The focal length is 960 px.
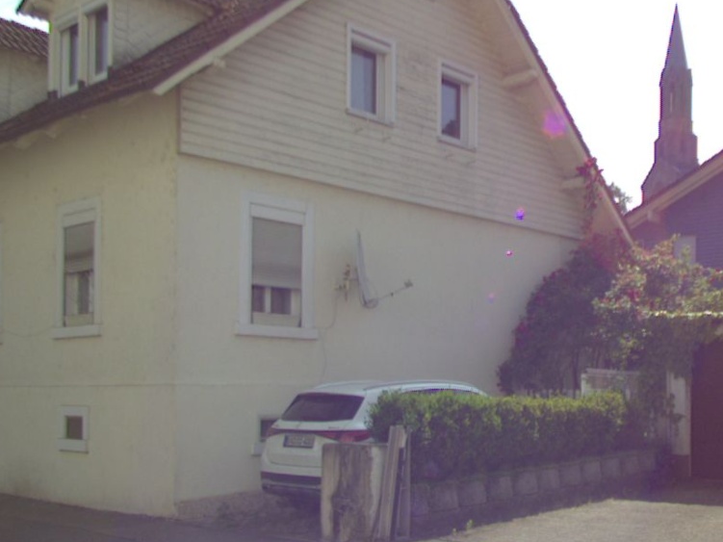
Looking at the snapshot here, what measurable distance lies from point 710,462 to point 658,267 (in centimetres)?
367

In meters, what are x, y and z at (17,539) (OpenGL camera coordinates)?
(-3.79, -2.90, -10.79)

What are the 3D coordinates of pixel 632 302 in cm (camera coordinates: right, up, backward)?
(432, -48, -1494)

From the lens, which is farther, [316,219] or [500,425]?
[316,219]

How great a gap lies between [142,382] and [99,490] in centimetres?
171

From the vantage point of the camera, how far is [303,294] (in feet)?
43.8

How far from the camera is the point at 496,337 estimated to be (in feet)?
52.8

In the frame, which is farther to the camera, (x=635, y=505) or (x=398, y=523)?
(x=635, y=505)

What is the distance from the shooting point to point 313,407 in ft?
36.5

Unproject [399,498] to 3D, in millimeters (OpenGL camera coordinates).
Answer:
(372, -2160, -9244)

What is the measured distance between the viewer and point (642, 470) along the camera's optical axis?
515 inches

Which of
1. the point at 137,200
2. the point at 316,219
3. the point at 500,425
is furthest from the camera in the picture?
the point at 316,219

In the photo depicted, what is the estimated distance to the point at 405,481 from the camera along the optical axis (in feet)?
30.9

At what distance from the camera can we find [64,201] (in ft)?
46.3

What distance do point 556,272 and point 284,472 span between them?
7.97 meters

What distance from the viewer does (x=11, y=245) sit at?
15.3 meters

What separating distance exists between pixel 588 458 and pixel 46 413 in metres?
7.65

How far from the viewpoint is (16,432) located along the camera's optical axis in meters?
14.6

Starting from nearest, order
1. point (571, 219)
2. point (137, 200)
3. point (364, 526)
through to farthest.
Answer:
point (364, 526)
point (137, 200)
point (571, 219)

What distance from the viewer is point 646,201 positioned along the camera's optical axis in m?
30.7

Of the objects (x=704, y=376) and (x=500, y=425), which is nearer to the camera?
(x=500, y=425)

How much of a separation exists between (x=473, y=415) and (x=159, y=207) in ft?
15.3

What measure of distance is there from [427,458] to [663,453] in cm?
505
